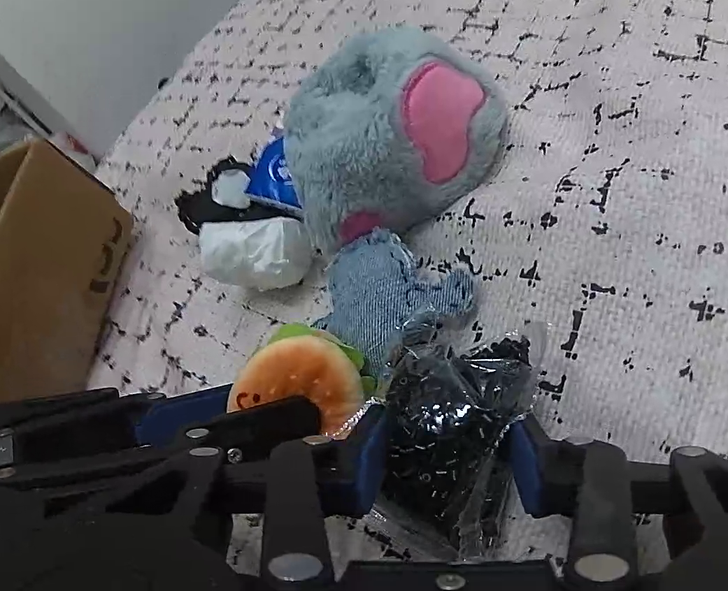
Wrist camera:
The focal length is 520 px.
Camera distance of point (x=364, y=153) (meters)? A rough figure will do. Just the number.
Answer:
0.18
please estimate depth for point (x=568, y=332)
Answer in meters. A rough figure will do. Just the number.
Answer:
0.16
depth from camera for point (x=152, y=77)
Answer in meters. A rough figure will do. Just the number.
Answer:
1.28
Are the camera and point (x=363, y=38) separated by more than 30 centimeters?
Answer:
no
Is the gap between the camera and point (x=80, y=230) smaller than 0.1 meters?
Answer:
no
